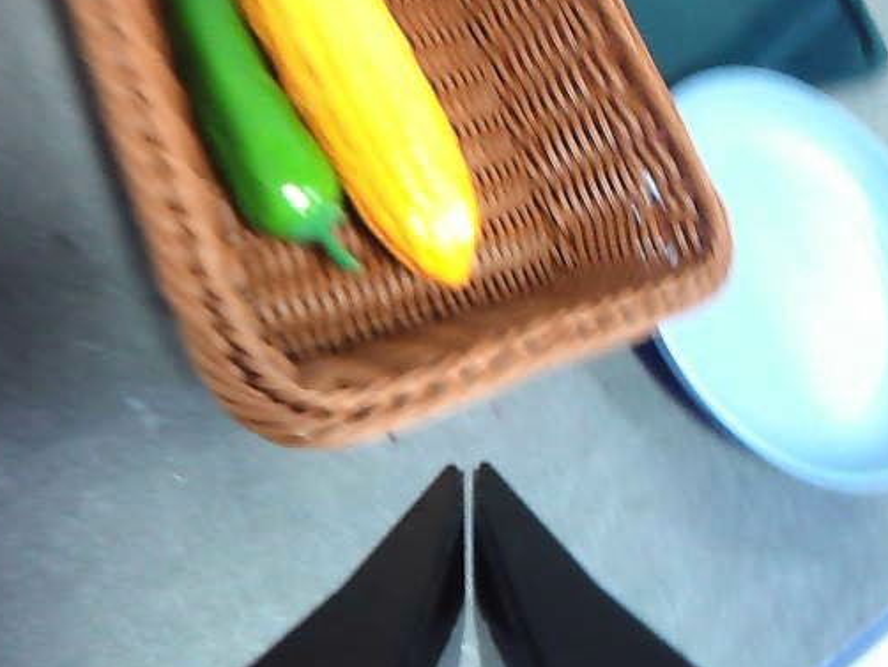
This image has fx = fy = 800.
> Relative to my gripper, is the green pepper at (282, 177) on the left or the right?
Left.
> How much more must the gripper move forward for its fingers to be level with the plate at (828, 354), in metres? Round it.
0.25 metres.
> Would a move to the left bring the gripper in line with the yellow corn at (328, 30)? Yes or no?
Yes.
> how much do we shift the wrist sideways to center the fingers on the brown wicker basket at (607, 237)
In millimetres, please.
55 millimetres right.
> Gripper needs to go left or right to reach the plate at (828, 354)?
Right.
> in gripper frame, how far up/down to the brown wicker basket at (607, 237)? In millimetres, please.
22 millimetres down.
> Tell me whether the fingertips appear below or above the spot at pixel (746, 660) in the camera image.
Above.
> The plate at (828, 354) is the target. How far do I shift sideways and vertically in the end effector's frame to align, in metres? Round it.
0.17 metres right, 0.09 metres down.
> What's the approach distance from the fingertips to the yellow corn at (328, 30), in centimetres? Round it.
18 centimetres.
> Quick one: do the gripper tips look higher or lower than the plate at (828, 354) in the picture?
Lower.
